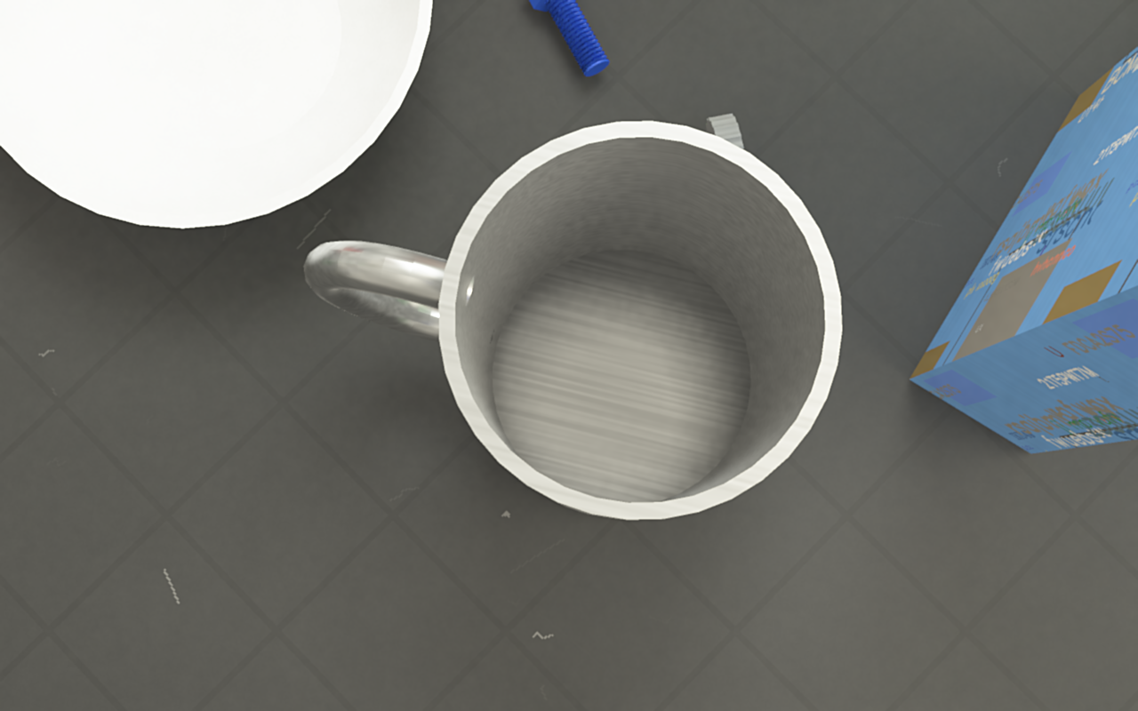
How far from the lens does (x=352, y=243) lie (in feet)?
0.85

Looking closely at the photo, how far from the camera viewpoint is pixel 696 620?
1.104ft

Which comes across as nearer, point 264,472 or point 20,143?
point 20,143

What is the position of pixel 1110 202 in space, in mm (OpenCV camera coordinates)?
(105, -30, 250)

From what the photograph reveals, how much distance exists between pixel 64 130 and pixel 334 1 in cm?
8.0

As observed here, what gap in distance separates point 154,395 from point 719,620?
16.2 centimetres

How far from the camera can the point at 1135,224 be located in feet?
0.74

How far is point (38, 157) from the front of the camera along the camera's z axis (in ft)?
1.05

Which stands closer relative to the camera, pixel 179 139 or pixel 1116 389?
pixel 1116 389

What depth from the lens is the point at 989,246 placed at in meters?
0.35

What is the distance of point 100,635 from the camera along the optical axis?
33.7 centimetres

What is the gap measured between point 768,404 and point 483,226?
0.09 metres

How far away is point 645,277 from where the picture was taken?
0.34 metres

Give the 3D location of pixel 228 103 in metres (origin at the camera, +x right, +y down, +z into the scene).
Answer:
(-0.093, -0.069, 0.351)

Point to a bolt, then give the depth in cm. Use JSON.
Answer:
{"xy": [575, 34], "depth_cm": 34.6}

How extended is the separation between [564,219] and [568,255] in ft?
0.14

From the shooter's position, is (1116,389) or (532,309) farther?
(532,309)

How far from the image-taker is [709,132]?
34.2 centimetres
